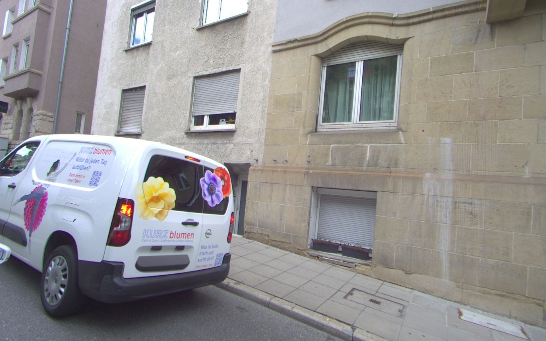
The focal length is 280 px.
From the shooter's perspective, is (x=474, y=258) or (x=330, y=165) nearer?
(x=474, y=258)

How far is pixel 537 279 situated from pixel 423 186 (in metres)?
2.03

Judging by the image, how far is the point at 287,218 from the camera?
256 inches

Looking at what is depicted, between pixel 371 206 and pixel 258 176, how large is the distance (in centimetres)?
273

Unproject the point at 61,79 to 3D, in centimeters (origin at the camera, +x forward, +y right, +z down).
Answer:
(1476, -1118, -500)

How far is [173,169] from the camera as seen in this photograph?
2606mm

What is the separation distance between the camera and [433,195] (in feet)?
16.6

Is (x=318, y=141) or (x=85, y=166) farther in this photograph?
(x=318, y=141)

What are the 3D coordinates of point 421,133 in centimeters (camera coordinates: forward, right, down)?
(531, 279, -81)

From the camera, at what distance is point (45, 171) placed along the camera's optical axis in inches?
132

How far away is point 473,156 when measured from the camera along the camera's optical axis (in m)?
4.88

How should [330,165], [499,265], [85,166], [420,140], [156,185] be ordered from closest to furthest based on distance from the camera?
1. [156,185]
2. [85,166]
3. [499,265]
4. [420,140]
5. [330,165]

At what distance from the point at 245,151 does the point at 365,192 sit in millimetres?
3205

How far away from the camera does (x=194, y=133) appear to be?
27.7 ft

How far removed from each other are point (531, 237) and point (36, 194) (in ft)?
22.4

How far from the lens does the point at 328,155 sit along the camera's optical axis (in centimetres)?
622

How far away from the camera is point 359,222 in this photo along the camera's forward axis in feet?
20.0

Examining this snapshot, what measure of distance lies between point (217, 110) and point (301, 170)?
11.0 ft

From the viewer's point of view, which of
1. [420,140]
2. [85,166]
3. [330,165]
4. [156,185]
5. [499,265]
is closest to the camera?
[156,185]

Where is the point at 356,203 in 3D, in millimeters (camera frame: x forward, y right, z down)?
(6156, 1801, 536)

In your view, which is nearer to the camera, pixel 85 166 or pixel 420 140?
pixel 85 166

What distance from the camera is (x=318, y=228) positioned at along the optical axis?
6.55 m

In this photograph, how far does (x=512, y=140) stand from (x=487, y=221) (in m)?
1.35
